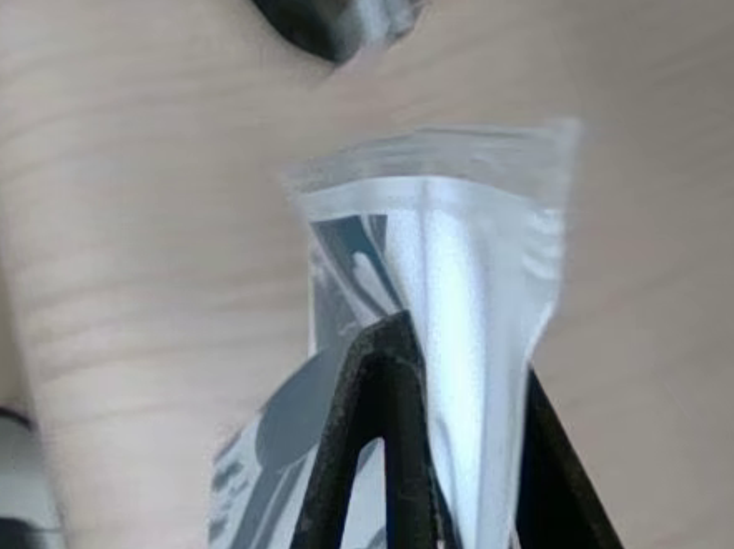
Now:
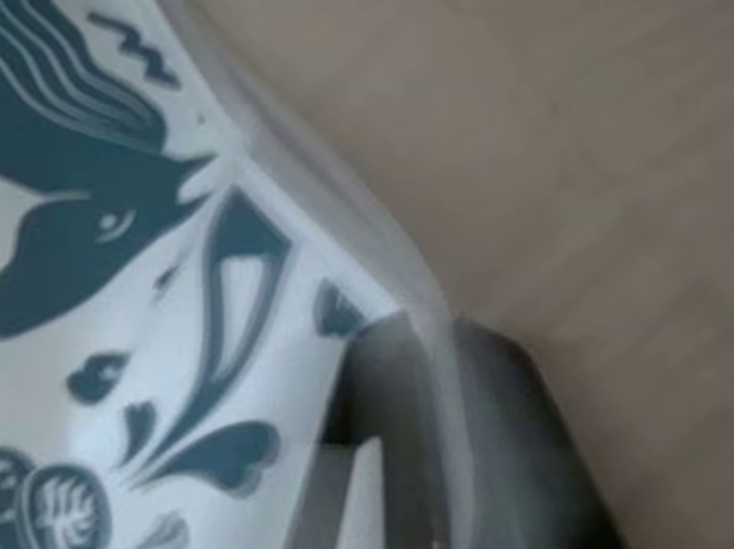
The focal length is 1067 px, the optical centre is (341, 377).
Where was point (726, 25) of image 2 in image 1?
out of view
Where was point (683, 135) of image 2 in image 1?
out of view
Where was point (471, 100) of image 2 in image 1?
out of view
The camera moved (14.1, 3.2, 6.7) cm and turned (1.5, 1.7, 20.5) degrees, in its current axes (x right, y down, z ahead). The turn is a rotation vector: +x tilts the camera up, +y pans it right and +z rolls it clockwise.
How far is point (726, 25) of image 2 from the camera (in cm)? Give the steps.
In image 1: out of view, so can't triangulate
Estimated depth ≈ 21.4 cm
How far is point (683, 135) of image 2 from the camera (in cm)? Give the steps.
In image 1: out of view, so can't triangulate
Estimated depth ≈ 20.8 cm
